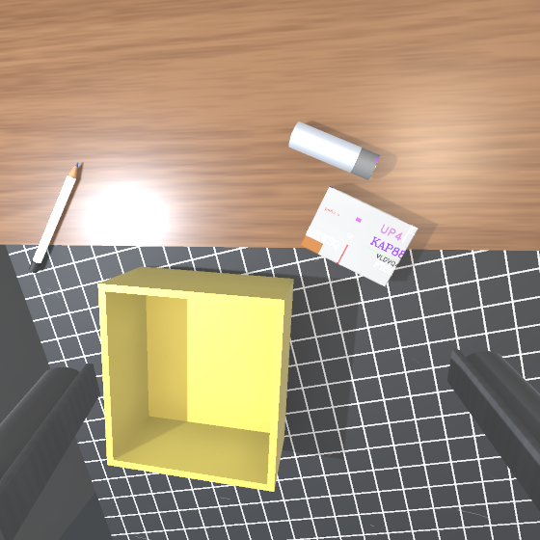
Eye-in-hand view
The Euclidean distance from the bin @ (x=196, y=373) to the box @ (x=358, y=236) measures twenty-one centimetres.
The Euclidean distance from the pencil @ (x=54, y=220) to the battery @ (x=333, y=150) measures twenty-six centimetres.
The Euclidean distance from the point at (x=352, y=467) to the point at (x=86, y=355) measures twenty-nine centimetres.
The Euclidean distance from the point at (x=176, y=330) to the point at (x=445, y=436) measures twenty-seven centimetres.
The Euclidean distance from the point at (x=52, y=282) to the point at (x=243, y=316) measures twenty centimetres.
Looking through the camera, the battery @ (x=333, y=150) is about twenty-nine centimetres away.
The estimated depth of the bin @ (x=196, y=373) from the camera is thirty-seven centimetres.
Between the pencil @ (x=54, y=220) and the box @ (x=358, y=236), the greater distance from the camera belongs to the pencil.
